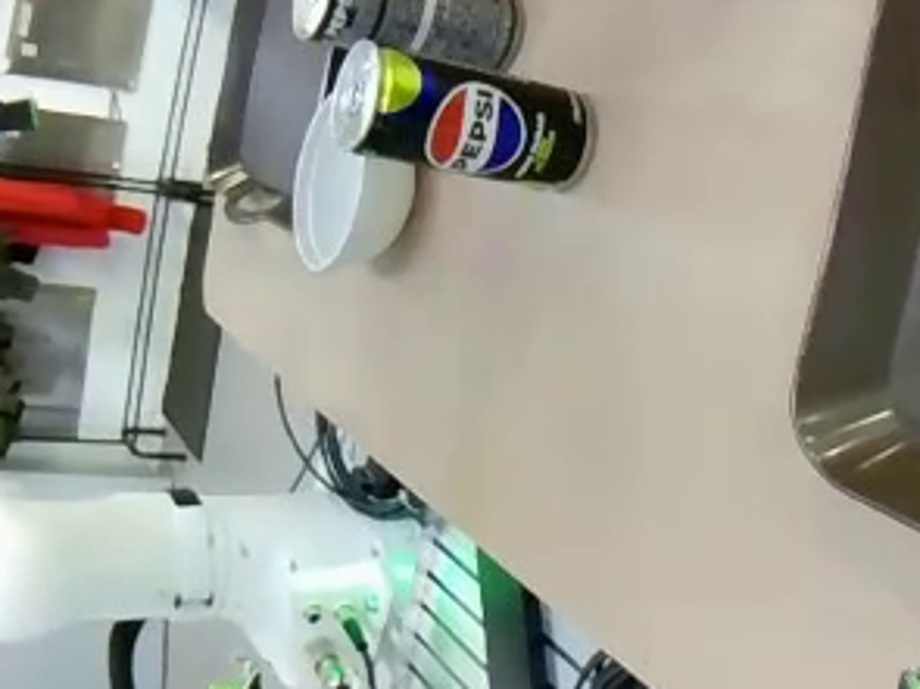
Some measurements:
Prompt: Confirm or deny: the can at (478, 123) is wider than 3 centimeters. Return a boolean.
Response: true

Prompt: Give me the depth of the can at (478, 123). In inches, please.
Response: 19.4 inches

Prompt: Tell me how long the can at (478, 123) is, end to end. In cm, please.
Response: 12.4 centimeters

